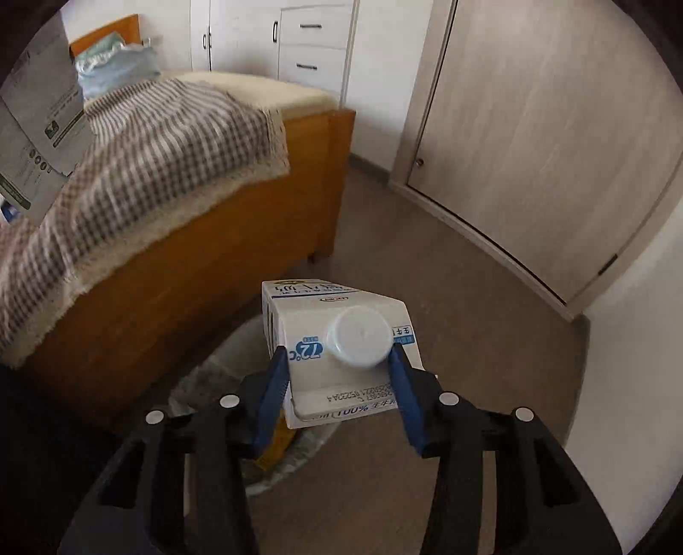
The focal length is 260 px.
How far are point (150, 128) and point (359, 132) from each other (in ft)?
2.80

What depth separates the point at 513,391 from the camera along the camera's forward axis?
1.850 ft

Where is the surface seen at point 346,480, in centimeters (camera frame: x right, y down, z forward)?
(1.4, 40.5, 43.1)

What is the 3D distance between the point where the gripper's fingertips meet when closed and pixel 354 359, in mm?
22

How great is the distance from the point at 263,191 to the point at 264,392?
0.37 meters

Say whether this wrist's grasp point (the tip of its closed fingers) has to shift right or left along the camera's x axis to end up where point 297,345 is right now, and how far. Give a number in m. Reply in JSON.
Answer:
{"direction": "left", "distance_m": 0.021}

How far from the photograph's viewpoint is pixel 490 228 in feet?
2.65

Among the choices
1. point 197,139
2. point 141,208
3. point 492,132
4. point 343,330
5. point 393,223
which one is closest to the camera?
point 343,330

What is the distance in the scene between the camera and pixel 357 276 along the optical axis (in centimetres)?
73.6

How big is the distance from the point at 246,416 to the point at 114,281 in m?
0.32

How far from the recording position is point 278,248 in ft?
1.77

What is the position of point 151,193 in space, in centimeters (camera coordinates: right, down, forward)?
(-22.2, -10.6, 23.9)

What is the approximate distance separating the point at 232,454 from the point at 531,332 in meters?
0.91

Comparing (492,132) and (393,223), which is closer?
(492,132)

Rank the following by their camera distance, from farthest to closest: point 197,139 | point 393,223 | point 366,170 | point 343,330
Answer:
1. point 366,170
2. point 393,223
3. point 197,139
4. point 343,330

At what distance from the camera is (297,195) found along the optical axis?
473 millimetres

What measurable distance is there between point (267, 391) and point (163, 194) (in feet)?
0.96

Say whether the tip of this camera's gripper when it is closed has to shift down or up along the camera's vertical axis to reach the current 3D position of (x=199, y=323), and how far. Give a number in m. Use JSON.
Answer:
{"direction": "down", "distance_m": 0.044}

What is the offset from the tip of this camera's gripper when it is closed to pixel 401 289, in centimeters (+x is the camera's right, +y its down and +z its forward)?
(17.1, -1.8, 59.4)

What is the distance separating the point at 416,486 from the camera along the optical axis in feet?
1.40

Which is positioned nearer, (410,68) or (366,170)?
(410,68)

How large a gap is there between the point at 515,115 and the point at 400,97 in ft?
1.30

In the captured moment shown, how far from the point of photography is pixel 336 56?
2.425 ft

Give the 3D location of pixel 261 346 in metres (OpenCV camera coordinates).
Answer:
(-0.137, 0.111, 0.434)

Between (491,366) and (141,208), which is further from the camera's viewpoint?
(491,366)

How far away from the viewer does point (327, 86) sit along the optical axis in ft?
2.83

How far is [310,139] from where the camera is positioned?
1.310 feet
